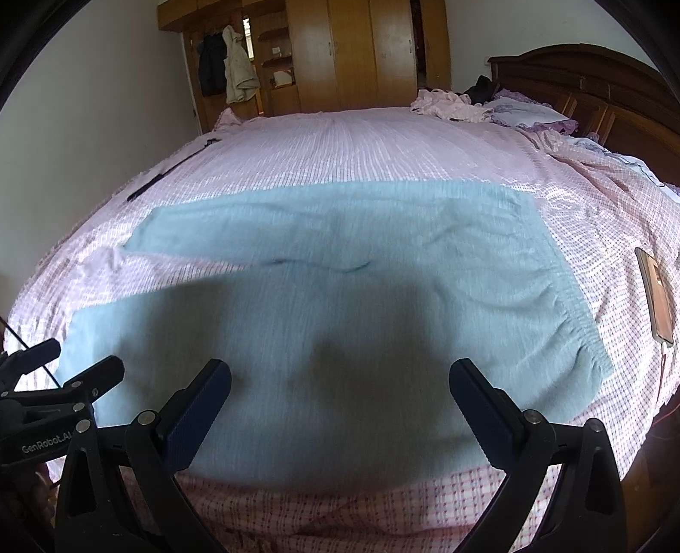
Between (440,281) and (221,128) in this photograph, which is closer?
(440,281)

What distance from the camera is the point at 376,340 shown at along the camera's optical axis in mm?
191

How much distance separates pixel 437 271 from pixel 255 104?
10.859ft

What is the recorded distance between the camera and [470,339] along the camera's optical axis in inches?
7.07

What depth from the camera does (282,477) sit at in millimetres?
134

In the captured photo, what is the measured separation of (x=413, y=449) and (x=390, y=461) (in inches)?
0.65

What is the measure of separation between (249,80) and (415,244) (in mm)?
3154

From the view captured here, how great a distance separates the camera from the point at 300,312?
0.691 ft

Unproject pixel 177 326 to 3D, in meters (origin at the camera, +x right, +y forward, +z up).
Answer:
(-0.151, 0.207, -0.045)

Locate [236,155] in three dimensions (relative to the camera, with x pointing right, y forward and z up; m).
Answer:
(-0.293, 0.655, 0.348)

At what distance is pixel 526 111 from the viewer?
35.22 inches

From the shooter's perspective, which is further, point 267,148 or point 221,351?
point 267,148

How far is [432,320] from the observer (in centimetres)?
19.4

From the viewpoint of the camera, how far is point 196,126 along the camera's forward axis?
2729 mm

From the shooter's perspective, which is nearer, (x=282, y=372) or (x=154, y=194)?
(x=282, y=372)

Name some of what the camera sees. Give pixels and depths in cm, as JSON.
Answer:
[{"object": "pants", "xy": [340, 340], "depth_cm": 19.4}]

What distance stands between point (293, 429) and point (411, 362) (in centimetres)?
9.5

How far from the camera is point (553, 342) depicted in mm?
163
